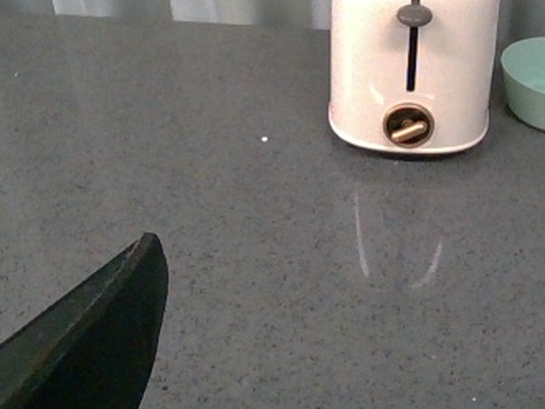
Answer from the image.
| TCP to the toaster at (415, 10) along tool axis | 13.6 inches |
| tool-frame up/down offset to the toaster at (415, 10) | down by 3.4 inches |
